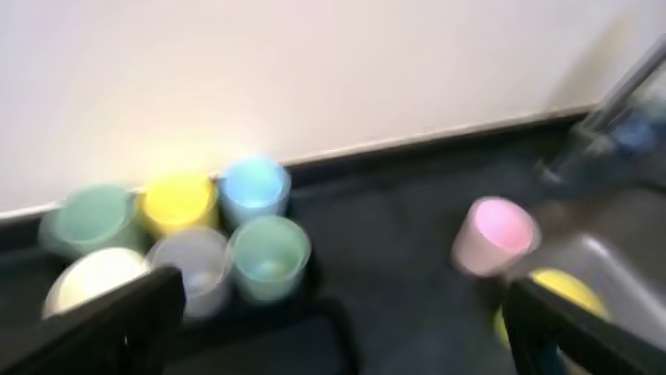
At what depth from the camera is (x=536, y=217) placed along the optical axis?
0.526m

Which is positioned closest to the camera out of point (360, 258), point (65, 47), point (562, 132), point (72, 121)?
point (65, 47)

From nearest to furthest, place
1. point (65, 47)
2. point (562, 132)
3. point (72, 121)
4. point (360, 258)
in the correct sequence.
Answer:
point (65, 47) < point (72, 121) < point (360, 258) < point (562, 132)

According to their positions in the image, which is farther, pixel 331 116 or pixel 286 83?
pixel 331 116

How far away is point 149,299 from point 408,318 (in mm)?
360

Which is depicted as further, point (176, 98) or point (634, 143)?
point (634, 143)

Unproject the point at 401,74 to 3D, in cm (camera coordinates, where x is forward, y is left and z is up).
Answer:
(42.3, -9.5, 14.3)

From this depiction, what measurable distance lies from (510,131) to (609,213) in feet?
0.671

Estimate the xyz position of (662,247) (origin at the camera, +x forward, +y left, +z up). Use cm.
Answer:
(51.8, -52.1, -9.1)

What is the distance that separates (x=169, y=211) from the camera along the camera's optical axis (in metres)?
0.350

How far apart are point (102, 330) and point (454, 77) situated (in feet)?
1.609

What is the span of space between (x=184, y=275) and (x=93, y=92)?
7.73 inches

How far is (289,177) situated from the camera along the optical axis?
46.6 cm

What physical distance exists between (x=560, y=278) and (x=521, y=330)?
1.101 ft

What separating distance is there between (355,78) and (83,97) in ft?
0.919

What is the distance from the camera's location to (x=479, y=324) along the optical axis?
1.298ft

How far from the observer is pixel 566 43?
1.646 ft

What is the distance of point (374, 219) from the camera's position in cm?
47.4

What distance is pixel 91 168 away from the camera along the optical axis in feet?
1.198

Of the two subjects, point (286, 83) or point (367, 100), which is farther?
point (367, 100)

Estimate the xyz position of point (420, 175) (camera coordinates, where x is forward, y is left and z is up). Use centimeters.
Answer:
(54.4, -15.4, 2.1)

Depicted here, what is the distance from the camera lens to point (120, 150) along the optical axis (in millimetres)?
362

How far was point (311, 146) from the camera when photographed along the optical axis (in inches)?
18.09
